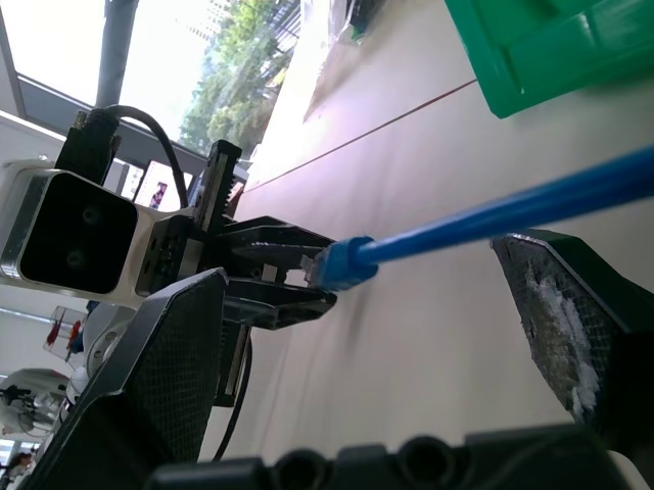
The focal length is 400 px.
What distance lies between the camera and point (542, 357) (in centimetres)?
8.2

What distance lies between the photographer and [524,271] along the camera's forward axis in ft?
0.276

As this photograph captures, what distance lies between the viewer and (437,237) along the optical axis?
8.9 centimetres

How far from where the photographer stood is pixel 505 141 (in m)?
0.200

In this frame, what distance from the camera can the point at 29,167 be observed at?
156 millimetres

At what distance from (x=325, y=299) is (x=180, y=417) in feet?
0.310

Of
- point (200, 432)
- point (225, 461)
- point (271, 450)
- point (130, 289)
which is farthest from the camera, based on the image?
point (271, 450)

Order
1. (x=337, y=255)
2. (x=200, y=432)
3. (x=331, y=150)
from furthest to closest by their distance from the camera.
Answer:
(x=331, y=150) > (x=337, y=255) > (x=200, y=432)

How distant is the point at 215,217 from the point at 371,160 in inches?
6.22

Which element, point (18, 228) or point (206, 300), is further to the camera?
point (18, 228)

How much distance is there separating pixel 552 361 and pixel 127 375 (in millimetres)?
76

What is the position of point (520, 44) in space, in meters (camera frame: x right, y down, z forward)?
(0.078, -0.079, 0.156)

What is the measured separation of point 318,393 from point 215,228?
0.396ft

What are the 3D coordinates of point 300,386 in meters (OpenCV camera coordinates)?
(-0.013, 0.092, 0.262)

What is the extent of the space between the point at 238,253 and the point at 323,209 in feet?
0.549

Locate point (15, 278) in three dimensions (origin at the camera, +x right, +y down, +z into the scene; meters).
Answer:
(-0.110, 0.012, 0.143)

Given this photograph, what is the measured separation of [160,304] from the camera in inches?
2.93

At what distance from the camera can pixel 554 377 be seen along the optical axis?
77 millimetres

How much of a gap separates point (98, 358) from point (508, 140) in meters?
0.256

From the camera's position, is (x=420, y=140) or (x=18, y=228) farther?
(x=420, y=140)

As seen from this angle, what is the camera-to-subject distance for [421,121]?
0.909ft

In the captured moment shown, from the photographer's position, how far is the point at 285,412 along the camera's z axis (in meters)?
0.262

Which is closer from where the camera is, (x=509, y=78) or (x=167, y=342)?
(x=167, y=342)
